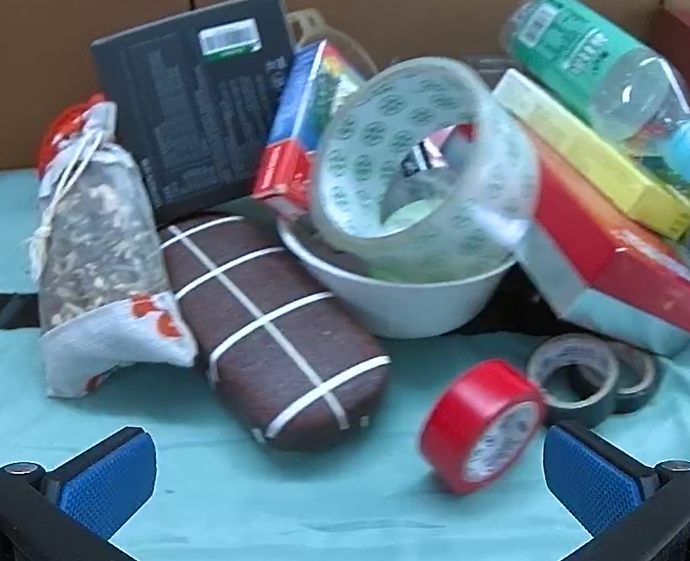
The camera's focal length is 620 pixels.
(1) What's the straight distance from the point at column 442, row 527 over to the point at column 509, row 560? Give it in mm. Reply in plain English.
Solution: distance from the point at column 442, row 527 to the point at column 509, row 560 is roughly 27 millimeters
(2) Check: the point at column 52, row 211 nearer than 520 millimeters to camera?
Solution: Yes.
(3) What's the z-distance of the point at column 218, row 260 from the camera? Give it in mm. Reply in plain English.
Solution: The distance between the lens and the point at column 218, row 260 is 277 millimeters.
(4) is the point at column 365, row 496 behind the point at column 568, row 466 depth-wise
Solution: Yes.
